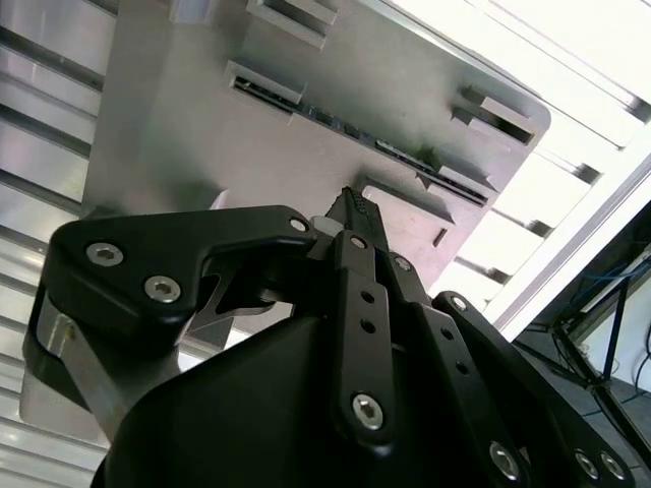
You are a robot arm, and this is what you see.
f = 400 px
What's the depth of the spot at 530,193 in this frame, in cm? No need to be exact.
23cm

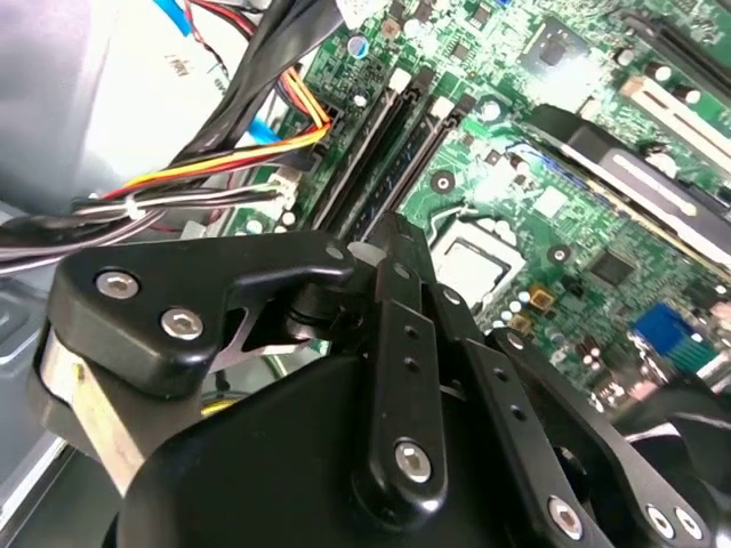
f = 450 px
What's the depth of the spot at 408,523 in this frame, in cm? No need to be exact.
6cm

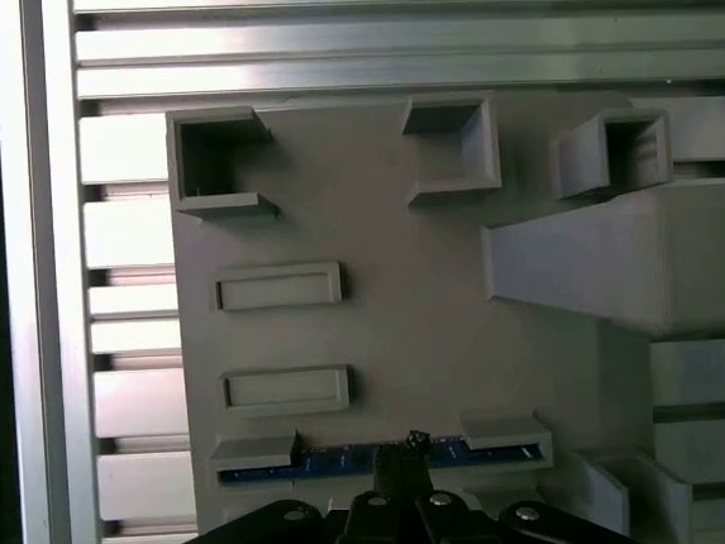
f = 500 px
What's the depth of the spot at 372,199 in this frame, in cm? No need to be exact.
23cm

